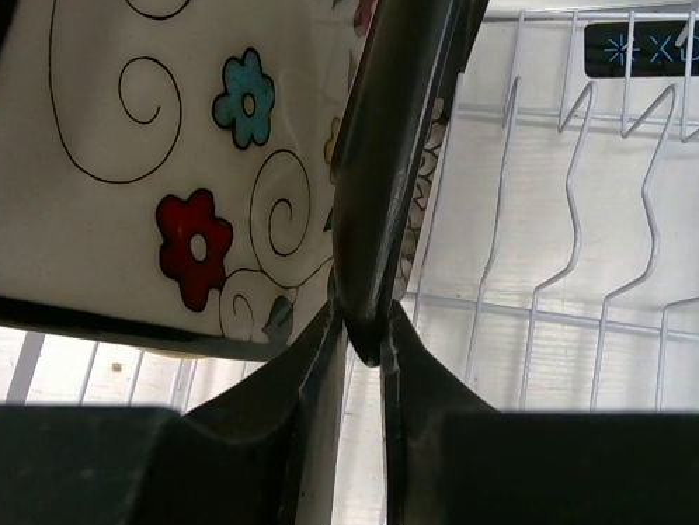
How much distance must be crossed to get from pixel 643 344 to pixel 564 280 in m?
0.052

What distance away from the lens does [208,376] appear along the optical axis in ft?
1.091

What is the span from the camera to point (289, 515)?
0.066 meters

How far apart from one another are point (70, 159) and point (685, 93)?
11.89 inches

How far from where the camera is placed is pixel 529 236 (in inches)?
11.84

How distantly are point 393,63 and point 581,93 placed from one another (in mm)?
224

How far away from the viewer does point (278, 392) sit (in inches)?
3.36

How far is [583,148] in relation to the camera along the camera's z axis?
301 mm

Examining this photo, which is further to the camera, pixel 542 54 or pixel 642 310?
pixel 542 54

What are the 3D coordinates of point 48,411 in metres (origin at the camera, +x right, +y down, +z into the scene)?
(-0.019, 0.009, 0.036)

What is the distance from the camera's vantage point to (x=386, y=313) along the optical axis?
0.419ft

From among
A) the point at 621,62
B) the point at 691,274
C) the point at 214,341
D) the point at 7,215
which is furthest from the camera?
the point at 621,62

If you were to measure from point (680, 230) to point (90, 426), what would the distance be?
31.5 cm

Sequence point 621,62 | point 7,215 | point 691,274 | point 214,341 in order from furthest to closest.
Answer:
point 621,62 → point 691,274 → point 214,341 → point 7,215

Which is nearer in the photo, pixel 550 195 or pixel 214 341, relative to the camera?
pixel 214 341

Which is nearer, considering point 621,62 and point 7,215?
point 7,215

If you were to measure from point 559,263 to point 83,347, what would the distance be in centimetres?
29.3

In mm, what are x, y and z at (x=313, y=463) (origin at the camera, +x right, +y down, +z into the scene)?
(-5, 31, 85)

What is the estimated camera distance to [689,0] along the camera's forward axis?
299mm

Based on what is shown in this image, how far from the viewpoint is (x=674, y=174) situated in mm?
287

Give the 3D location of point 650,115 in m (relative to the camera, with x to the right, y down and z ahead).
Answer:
(0.169, -0.082, 0.294)

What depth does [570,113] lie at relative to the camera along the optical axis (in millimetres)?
302

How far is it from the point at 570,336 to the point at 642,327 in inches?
1.45
